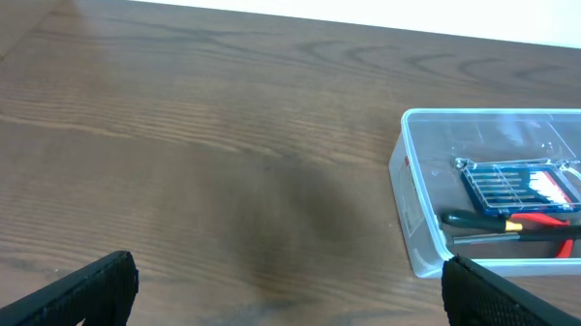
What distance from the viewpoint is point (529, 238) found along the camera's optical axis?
376 millimetres

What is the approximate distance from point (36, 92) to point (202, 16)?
1.051 ft

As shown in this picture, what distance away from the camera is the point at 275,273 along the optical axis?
35.7 centimetres

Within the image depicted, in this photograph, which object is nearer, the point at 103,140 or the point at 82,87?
the point at 103,140

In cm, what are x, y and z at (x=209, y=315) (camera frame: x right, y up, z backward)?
(-8.5, -16.1, -33.1)

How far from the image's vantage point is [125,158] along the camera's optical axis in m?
0.435

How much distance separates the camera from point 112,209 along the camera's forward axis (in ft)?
1.288

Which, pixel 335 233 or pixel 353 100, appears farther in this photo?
pixel 353 100

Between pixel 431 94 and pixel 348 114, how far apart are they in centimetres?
15.5

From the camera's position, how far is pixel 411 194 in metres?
0.341

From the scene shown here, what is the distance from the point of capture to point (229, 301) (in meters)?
0.340

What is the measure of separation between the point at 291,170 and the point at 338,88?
0.181 metres

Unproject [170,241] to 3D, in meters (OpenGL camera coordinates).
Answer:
(-0.142, -0.093, -0.374)

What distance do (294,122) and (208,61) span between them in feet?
0.671

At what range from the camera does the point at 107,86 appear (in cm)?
51.2

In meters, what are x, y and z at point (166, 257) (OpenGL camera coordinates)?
(-0.143, -0.109, -0.363)

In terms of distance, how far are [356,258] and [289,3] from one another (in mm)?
490

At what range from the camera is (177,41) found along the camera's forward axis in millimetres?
581

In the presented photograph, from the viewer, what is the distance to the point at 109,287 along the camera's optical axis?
83 mm

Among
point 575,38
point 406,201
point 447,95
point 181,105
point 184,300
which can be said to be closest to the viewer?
point 184,300

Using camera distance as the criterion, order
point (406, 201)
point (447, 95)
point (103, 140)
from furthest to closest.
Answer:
point (447, 95)
point (103, 140)
point (406, 201)

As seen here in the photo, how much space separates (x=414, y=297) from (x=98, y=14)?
2.422 ft
